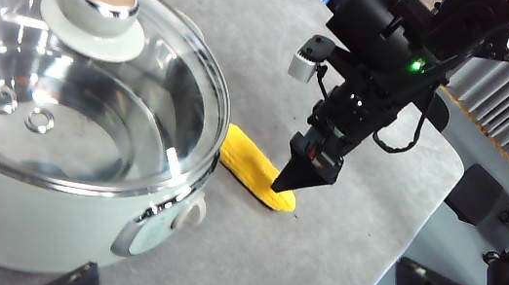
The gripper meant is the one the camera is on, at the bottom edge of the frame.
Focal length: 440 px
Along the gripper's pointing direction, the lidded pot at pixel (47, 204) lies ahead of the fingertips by 5 inches.
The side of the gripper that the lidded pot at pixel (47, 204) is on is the left.
